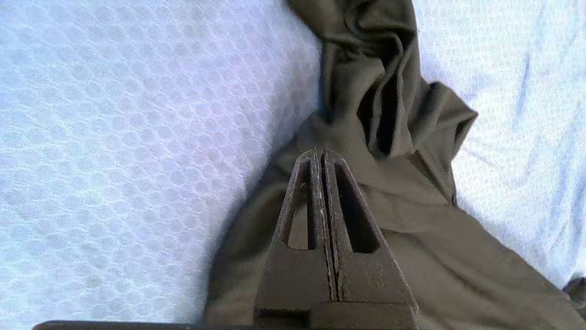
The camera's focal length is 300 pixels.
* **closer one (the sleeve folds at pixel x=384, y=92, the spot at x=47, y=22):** The spot at x=47, y=22
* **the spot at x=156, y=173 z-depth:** 153 mm
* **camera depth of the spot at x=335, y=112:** 179 mm
